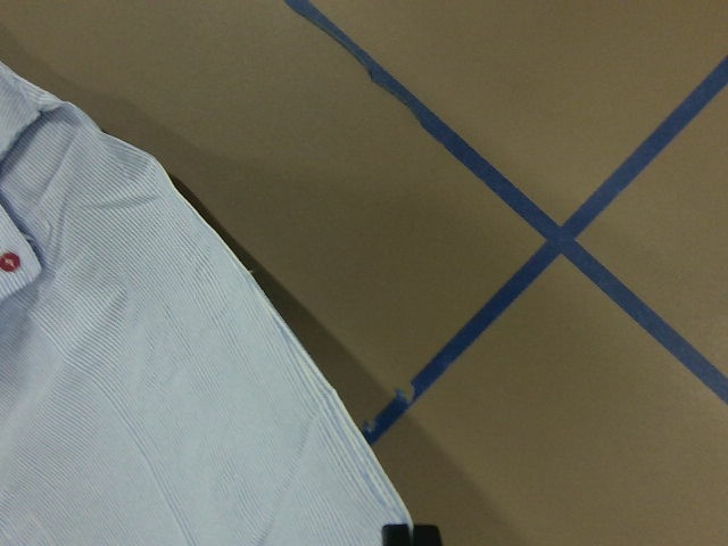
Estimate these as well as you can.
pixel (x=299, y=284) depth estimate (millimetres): 322
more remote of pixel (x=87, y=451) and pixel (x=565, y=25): pixel (x=87, y=451)
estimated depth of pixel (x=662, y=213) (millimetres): 277
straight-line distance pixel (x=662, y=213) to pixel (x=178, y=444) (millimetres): 313
